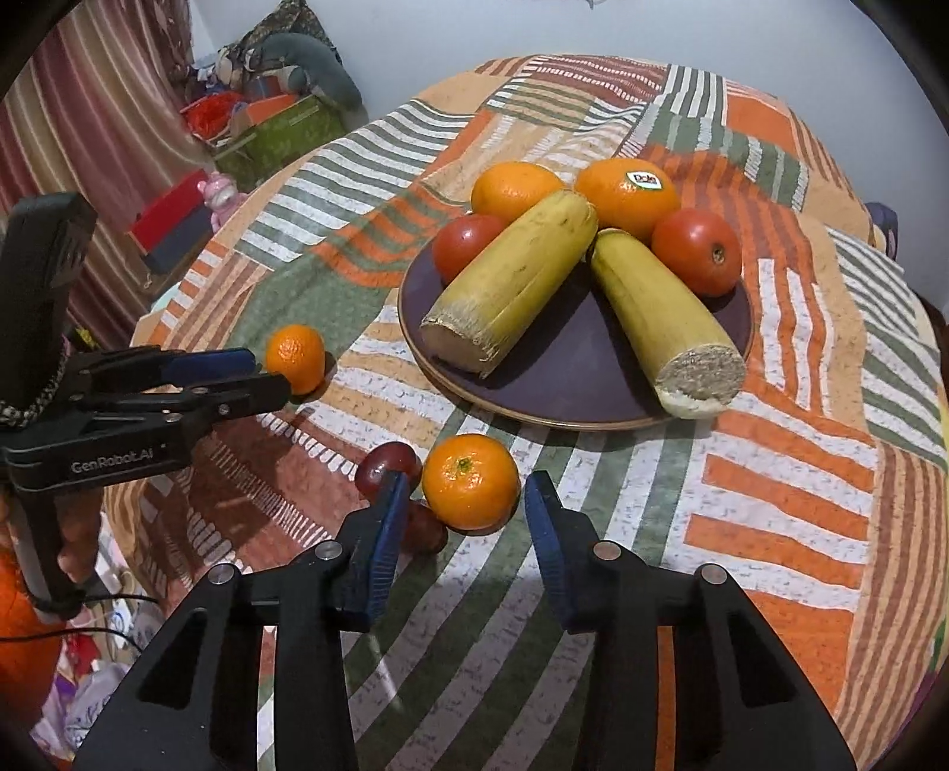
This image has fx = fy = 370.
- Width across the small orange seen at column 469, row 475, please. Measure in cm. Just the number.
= 3.2
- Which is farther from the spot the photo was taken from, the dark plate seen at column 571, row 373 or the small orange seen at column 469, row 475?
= dark plate
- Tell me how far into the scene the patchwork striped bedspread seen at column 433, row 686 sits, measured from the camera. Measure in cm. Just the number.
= 8.6
